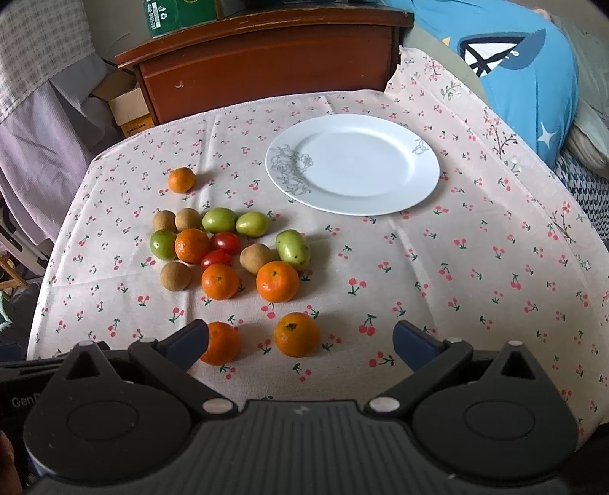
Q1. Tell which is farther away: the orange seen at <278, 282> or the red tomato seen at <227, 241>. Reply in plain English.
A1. Between the orange seen at <278, 282> and the red tomato seen at <227, 241>, the greater distance from the camera belongs to the red tomato.

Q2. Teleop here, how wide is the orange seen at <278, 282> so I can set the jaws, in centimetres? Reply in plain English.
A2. For the orange seen at <278, 282>, the width is 3.3 cm.

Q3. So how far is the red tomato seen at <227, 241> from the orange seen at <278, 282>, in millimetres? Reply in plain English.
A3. The estimated distance from the orange seen at <278, 282> to the red tomato seen at <227, 241> is 72 mm.

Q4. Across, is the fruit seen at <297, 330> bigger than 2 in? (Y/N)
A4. N

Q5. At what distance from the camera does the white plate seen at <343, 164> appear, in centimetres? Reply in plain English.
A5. In this image, the depth of the white plate seen at <343, 164> is roughly 32.0 cm.

